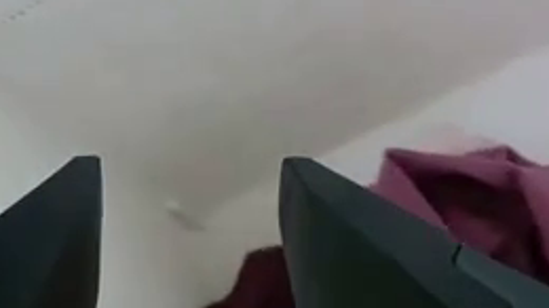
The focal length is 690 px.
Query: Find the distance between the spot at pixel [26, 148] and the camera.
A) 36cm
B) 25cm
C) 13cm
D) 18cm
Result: B
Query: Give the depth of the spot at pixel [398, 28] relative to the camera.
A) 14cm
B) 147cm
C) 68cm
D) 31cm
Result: D
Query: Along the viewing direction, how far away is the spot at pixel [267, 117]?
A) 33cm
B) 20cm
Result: A
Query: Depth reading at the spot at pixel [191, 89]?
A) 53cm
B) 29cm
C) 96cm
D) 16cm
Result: B
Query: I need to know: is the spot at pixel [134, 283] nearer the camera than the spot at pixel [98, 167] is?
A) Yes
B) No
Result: B
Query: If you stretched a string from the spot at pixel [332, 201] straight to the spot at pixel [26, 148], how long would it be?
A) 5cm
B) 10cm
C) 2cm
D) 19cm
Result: D
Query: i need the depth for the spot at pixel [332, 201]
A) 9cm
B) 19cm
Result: A
